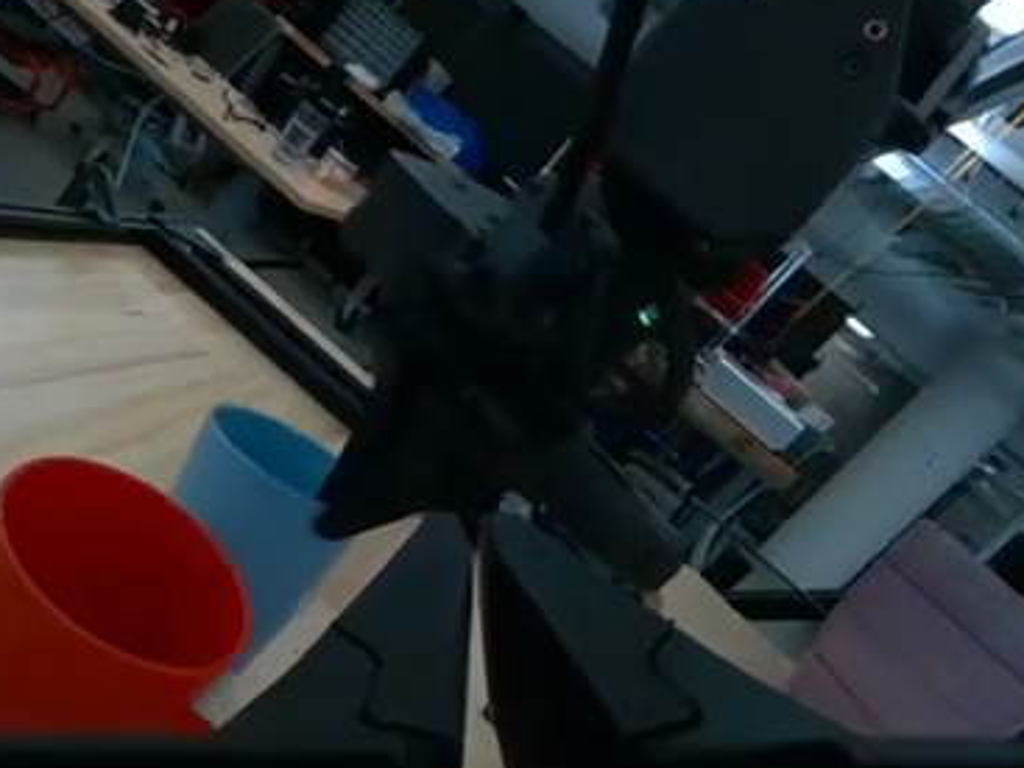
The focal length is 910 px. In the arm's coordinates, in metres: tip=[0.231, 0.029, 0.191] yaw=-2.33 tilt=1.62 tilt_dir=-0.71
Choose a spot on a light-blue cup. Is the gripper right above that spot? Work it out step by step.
Light-blue cup: at (249, 506)
Going straight down, the gripper lands: below the image
Gap right in the image ~ 0.002 m
Gap up in the image ~ 0.209 m
Image right, in the arm's axes = (cos(yaw), sin(yaw)) = (cos(-2.33), sin(-2.33)) = (-0.688, -0.725)
Image up, in the arm's axes = (-sin(yaw), cos(yaw)) = (0.725, -0.688)
Move = gap right * image right + gap up * image up = 0.002 * (-0.688, -0.725) + 0.209 * (0.725, -0.688) = (0.150, -0.145) m
Goal = tip + move = (0.231, 0.029) + (0.150, -0.145) = (0.381, -0.116) m
Length of the move = sqrt(0.150**2 + (-0.145)**2) = 0.209 m
Lined up (within 0.02 m)? 0.209 >= 0.02, so no
